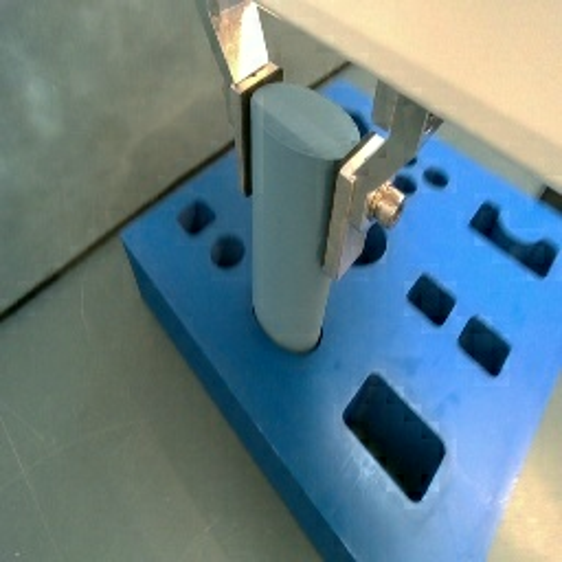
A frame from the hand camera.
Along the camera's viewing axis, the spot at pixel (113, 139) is 29.5 cm out.
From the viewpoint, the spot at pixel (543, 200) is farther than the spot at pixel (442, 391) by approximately 10.7 cm.
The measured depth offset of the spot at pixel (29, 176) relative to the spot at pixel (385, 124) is 14.8 cm.
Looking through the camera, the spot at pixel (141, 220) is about 23.6 cm away.
